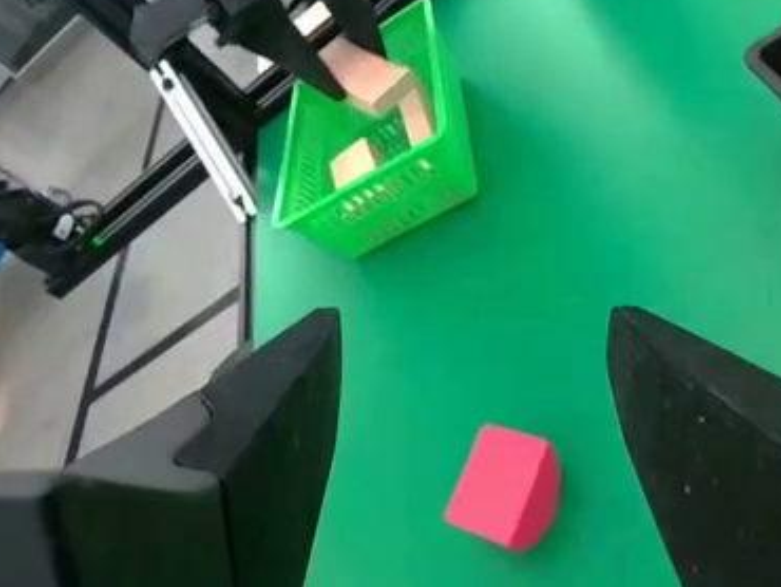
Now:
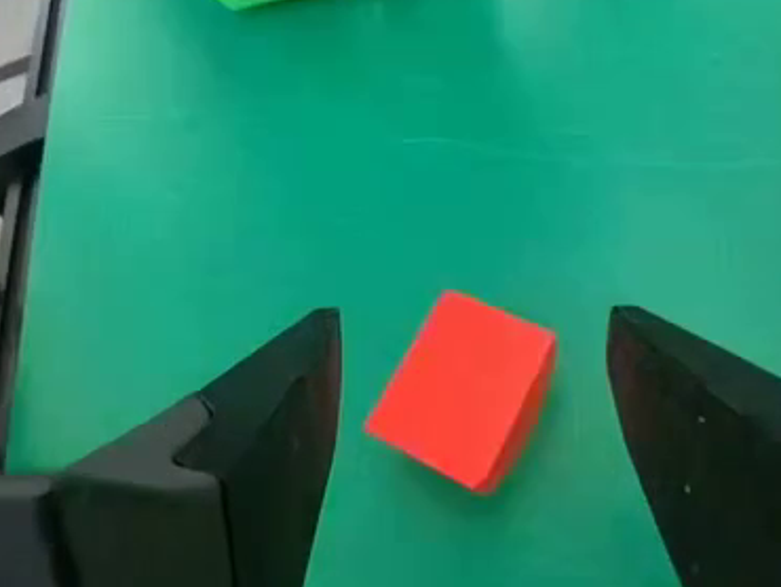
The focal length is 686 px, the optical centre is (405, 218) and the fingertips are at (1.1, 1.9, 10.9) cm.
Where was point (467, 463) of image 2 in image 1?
[502, 529]
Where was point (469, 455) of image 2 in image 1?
[502, 523]
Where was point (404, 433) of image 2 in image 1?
[466, 517]
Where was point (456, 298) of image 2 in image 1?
[493, 427]
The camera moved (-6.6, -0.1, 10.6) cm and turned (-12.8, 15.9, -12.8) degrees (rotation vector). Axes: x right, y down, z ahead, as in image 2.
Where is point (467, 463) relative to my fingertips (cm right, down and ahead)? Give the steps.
In image 1: (502, 529)
Lens distortion: small
With the camera's turn undone = (502, 529) rotated by (12.8, -15.9, 12.8) degrees = (260, 353)
Shift in x = 260 - 467 = -207 px
Pixels from centre = 260 - 405 = -145 px
Depth = (focal length * move right - pixels from centre * move ahead) / shift = (686 * (-6.6) - (-145) * 10.6) / (-207) = (-4527.6 - (-1537)) / (-207) = -2990.6 / (-207) = 14.4 cm
Right of the camera = (x - centre x) * depth / focal length = (467 - 405) * 14.4 / 686 = 1.3 cm
Down from the camera = (y - centre y) * depth / focal length = (463 - 218) * 14.4 / 686 = 5.1 cm
Offset = (right, down, depth) - fingertips = (1.3, 5.1, 14.4) - (1.1, 1.9, 10.9) = (0.2, 3.2, 3.5) cm
Between the fingers? no
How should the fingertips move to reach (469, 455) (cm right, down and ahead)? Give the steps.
In image 1: (502, 523)
Lens distortion: small
With the camera's turn undone = (502, 523) rotated by (12.8, -15.9, 12.8) degrees = (261, 348)
Shift in x = 261 - 469 = -208 px
Pixels from centre = 261 - 405 = -144 px
Depth = (focal length * move right - pixels from centre * move ahead) / shift = (686 * (-6.6) - (-144) * 10.6) / (-208) = (-4527.6 - (-1526.4)) / (-208) = -3001.2 / (-208) = 14.4 cm
Right of the camera = (x - centre x) * depth / focal length = (469 - 405) * 14.4 / 686 = 1.3 cm
Down from the camera = (y - centre y) * depth / focal length = (455 - 218) * 14.4 / 686 = 5.0 cm
Offset = (right, down, depth) - fingertips = (1.3, 5.0, 14.4) - (1.1, 1.9, 10.9) = (0.2, 3.1, 3.5) cm
Between the fingers? no
